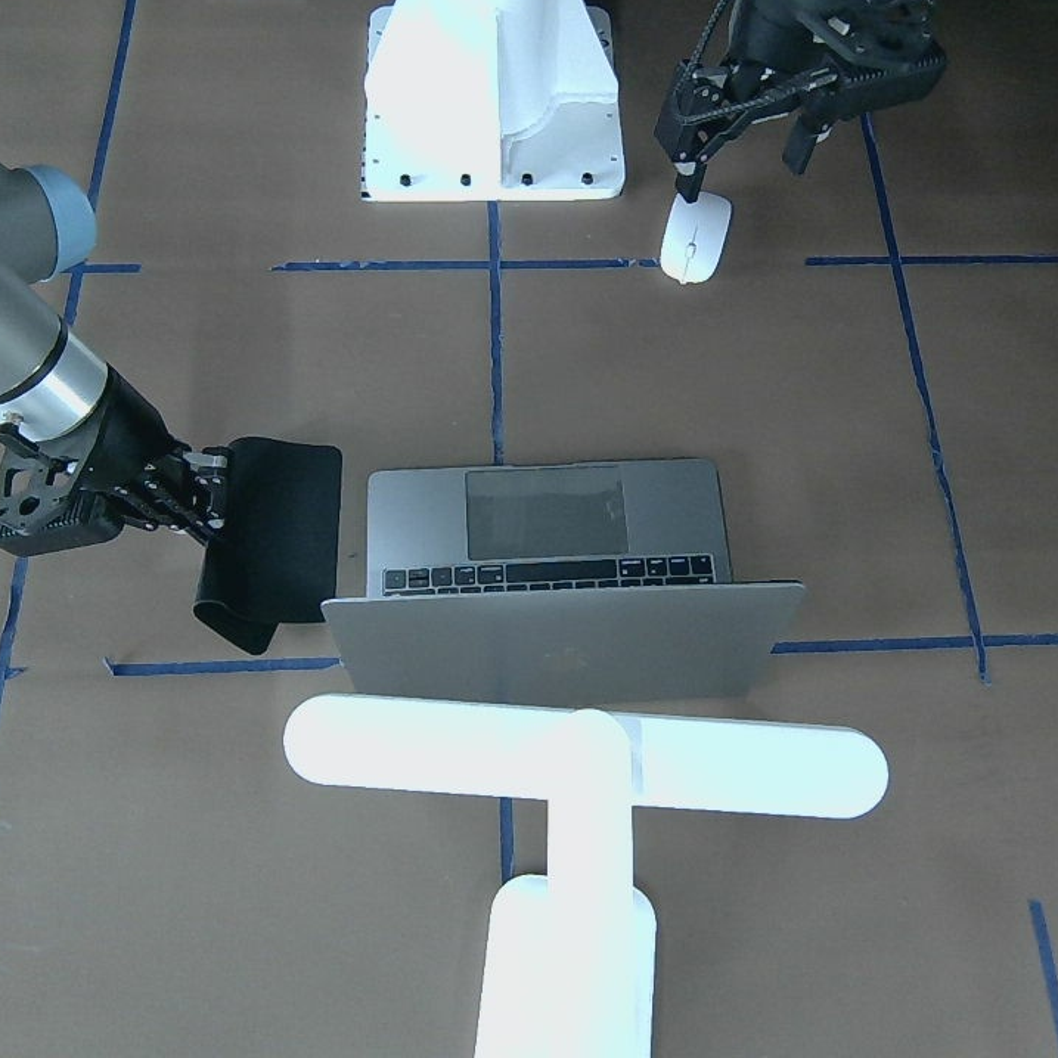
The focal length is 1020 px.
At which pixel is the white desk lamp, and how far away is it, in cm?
(570, 958), 42.1 cm
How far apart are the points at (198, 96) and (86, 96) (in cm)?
11.6
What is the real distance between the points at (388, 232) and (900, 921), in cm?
76.9
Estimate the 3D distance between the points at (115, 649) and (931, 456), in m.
0.724
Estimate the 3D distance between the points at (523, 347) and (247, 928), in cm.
54.7
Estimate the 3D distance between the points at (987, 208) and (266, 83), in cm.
76.8
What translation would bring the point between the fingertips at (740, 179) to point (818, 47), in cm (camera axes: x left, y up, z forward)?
-2.5, 3.2, -13.2
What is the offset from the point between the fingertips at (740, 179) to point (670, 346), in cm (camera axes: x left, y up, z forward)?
2.8, -7.8, 22.8
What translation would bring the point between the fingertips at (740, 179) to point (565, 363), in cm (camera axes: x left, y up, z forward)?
12.7, -9.7, 21.8
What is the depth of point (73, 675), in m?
0.814
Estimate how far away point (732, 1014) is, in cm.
73.2
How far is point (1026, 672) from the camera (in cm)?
84.8
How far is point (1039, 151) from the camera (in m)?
1.087
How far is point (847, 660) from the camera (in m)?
0.846
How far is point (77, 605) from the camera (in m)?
0.839
